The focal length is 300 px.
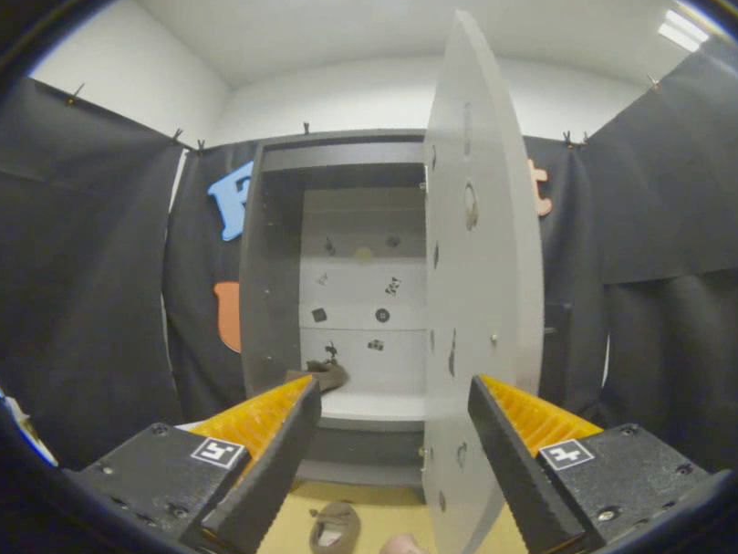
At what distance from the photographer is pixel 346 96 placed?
164.3 cm

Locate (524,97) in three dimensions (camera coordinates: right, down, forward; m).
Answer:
(0.944, -1.305, 1.362)

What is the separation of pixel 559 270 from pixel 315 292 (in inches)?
38.71

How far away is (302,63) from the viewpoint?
5.735ft

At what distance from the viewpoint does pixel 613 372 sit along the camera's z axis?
896 millimetres

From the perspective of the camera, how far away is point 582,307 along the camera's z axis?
102.6 centimetres

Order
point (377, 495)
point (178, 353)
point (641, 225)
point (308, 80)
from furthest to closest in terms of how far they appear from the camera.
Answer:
point (308, 80)
point (178, 353)
point (641, 225)
point (377, 495)

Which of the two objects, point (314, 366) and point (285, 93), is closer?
point (314, 366)

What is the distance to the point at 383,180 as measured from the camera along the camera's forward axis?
0.73m

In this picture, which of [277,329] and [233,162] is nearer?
[277,329]

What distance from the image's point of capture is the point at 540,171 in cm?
113.3

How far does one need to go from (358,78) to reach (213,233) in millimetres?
1578

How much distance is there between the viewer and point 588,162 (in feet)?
3.46

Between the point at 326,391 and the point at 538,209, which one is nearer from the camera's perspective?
the point at 326,391

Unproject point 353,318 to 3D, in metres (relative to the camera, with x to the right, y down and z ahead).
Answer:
(-0.043, 0.130, 0.800)

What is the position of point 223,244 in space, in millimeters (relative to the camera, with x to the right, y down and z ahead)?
(-596, -151, 1118)

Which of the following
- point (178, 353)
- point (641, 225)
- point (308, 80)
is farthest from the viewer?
point (308, 80)

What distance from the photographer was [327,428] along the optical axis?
0.77 m

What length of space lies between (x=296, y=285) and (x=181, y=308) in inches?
25.25

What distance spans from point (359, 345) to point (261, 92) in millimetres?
2229

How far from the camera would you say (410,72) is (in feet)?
5.29

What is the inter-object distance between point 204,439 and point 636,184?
4.422 feet

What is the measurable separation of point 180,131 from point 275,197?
3.451 ft
